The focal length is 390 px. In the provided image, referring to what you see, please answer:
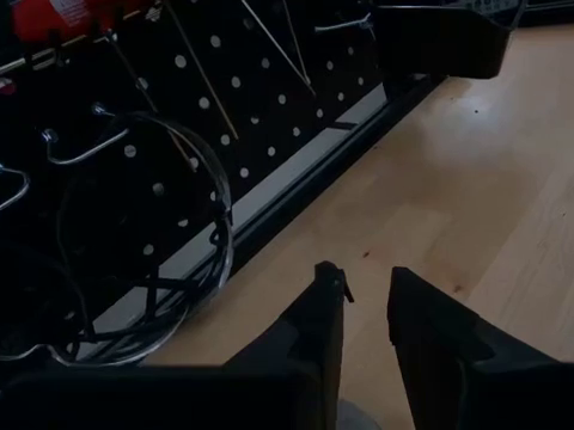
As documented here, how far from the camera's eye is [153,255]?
0.300 meters

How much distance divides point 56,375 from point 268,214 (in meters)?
0.303

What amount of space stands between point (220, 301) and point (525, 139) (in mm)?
283

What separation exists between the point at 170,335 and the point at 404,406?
0.583ft

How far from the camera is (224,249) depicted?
291 millimetres

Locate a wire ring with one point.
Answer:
(147, 240)

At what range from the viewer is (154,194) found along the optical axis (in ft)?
0.953

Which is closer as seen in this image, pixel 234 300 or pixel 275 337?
pixel 275 337

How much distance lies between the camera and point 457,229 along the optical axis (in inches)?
10.28

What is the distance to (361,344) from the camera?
0.225 meters

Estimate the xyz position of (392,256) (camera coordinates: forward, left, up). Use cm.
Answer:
(26.8, -7.5, -2.9)

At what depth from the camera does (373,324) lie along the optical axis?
233 millimetres

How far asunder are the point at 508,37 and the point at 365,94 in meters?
0.158

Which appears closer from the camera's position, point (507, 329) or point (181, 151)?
point (507, 329)

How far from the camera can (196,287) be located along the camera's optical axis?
11.74 inches

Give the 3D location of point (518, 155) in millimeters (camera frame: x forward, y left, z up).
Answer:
(293, -186, 48)

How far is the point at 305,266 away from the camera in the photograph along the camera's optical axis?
298mm

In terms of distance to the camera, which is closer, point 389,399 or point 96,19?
point 389,399
